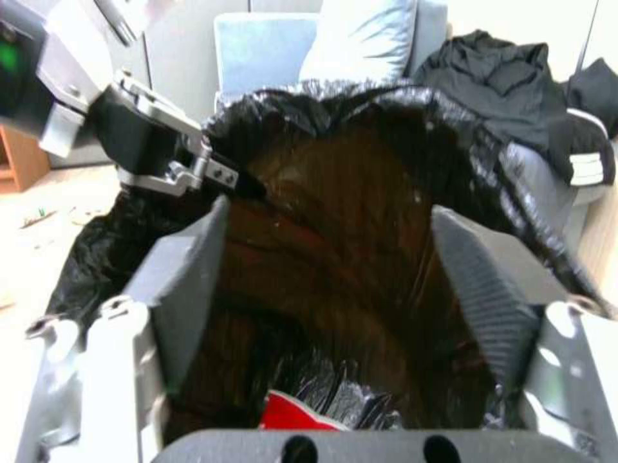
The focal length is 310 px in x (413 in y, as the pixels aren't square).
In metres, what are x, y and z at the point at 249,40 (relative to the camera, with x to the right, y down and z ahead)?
(-0.304, -0.728, 1.565)

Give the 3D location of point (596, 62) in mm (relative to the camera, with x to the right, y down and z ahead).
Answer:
(635, -287, 692)

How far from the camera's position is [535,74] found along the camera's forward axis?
0.750m

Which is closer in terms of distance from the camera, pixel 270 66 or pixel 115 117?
pixel 115 117

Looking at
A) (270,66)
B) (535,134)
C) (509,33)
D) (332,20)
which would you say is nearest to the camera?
(535,134)

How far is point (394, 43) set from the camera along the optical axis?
1021mm

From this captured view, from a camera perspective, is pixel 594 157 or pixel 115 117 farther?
pixel 594 157

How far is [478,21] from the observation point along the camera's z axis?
3.223 ft

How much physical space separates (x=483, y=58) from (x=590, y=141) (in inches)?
12.15

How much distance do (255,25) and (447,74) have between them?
1053mm

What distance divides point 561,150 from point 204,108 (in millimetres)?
1653

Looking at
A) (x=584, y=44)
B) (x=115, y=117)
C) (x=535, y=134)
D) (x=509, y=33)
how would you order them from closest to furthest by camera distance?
1. (x=115, y=117)
2. (x=535, y=134)
3. (x=584, y=44)
4. (x=509, y=33)

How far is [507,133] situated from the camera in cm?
63.5

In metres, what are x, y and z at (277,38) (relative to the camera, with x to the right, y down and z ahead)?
(-0.165, -0.743, 1.585)

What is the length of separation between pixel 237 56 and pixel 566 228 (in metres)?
1.437

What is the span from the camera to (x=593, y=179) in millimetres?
623

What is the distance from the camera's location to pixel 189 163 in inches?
9.27

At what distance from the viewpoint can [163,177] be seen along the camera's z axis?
227mm

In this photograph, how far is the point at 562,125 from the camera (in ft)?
2.065

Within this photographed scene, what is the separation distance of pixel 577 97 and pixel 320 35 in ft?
3.089

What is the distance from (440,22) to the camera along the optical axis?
1055mm

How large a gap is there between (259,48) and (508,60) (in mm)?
1154
